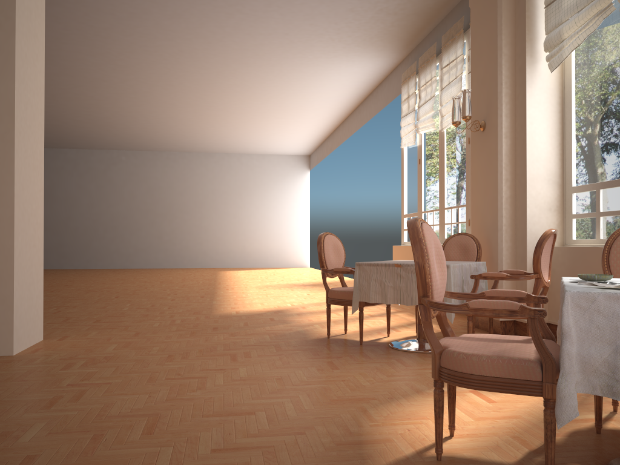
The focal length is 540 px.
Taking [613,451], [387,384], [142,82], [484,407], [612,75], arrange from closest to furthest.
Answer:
[613,451] < [484,407] < [387,384] < [612,75] < [142,82]

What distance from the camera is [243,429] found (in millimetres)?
2371

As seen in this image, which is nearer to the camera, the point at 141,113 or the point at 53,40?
the point at 53,40

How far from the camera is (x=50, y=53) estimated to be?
8.95 m

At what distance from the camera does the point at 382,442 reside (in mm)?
2214

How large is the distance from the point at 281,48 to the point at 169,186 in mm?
10671

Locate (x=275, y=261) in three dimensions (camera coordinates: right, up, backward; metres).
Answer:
(-1.21, -0.78, -18.95)

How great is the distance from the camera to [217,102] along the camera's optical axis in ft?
39.5

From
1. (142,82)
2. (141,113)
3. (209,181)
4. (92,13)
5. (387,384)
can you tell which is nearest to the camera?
(387,384)

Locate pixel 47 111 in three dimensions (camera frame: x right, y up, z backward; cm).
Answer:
(-630, 305, -1288)

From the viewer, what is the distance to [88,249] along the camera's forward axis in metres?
17.9

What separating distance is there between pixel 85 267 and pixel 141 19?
40.1ft

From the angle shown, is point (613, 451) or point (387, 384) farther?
point (387, 384)

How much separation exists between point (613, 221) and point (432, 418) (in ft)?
8.47

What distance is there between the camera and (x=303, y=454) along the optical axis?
2.09m

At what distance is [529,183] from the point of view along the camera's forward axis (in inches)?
184

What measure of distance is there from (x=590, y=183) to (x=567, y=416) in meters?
3.34

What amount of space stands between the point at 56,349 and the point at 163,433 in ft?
7.56

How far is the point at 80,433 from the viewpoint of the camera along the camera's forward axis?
232 centimetres

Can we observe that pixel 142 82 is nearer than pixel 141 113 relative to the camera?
Yes

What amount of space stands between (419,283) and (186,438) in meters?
1.17

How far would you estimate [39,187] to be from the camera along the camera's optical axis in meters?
4.49

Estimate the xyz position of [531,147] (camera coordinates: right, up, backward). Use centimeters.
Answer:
(194, 80, -468)
